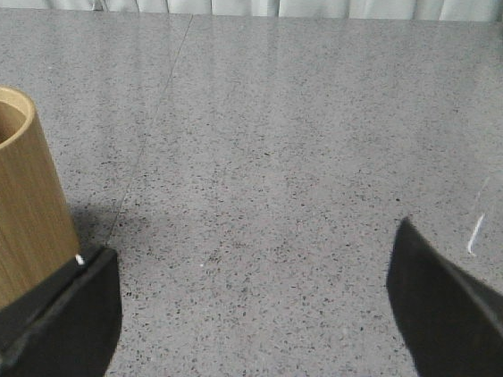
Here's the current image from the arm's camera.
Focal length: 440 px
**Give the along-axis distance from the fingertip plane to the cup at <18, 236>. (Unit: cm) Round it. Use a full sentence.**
The axial distance from the jaws to the cup at <18, 236> is 12 centimetres.

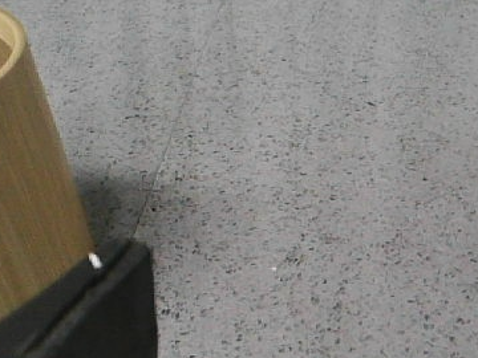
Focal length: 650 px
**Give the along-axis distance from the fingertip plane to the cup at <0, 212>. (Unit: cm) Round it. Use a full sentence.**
The axial distance from the jaws to the cup at <0, 212> is 12 centimetres.

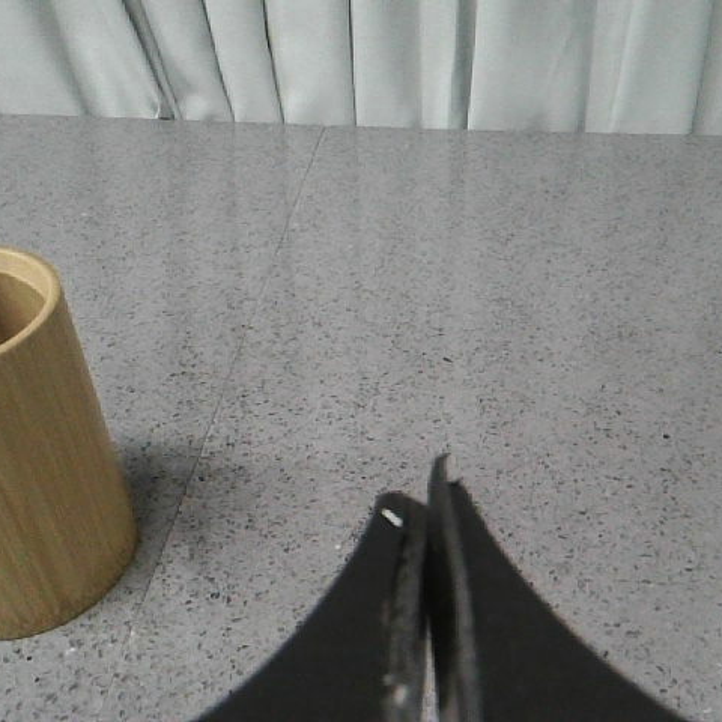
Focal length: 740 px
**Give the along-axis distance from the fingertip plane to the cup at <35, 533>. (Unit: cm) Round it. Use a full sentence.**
The axial distance from the jaws to the cup at <35, 533> is 13 centimetres.

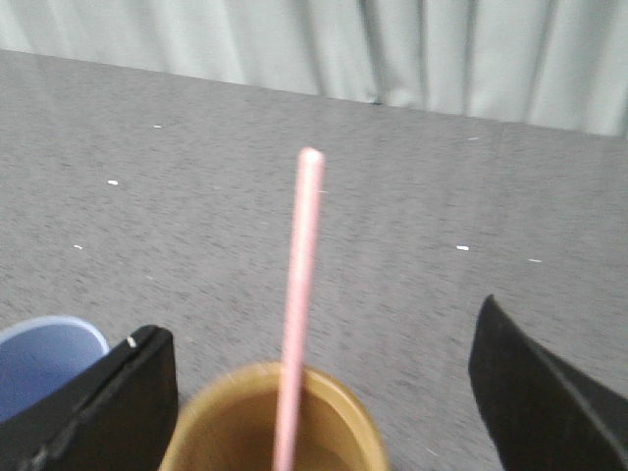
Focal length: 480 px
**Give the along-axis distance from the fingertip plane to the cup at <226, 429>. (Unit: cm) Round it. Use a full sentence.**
The axial distance from the jaws to the cup at <226, 429> is 6 centimetres.

